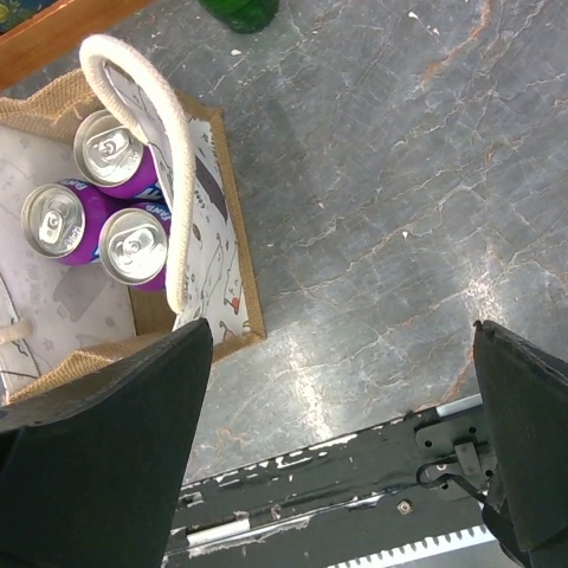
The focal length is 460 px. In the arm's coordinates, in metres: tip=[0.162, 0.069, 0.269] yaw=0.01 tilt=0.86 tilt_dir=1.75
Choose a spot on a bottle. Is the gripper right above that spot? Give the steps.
Bottle: pixel (245, 17)
Going straight down, the gripper lands at: (402, 292)
Offset right in the picture: about -0.129 m
Offset up in the picture: about 0.231 m
Picture right, in the arm's axes = (cos(yaw), sin(yaw)) = (cos(0.01), sin(0.01)) = (1.000, 0.010)
Picture up, in the arm's axes = (-sin(yaw), cos(yaw)) = (-0.010, 1.000)
Move = offset right * picture right + offset up * picture up = -0.129 * (1.000, 0.010) + 0.231 * (-0.010, 1.000) = (-0.131, 0.230) m
New position = tip + move = (0.162, 0.069) + (-0.131, 0.230) = (0.031, 0.299) m
Distance to move = sqrt((-0.131)^2 + 0.230^2) = 0.265 m
Lined up (within 0.02 m)? 0.265 >= 0.02, so no
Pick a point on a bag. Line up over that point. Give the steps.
Bag: pixel (58, 322)
Going straight down, the gripper lands at: (402, 292)
Offset right in the picture: about -0.262 m
Offset up in the picture: about -0.021 m
Picture right, in the arm's axes = (cos(yaw), sin(yaw)) = (cos(0.01), sin(0.01)) = (1.000, 0.010)
Picture up, in the arm's axes = (-sin(yaw), cos(yaw)) = (-0.010, 1.000)
Move = offset right * picture right + offset up * picture up = -0.262 * (1.000, 0.010) + (-0.021) * (-0.010, 1.000) = (-0.262, -0.024) m
New position = tip + move = (0.162, 0.069) + (-0.262, -0.024) = (-0.100, 0.045) m
Distance to move = sqrt((-0.262)^2 + (-0.024)^2) = 0.263 m
Already lined up (within 0.02 m)? 0.263 >= 0.02, so no
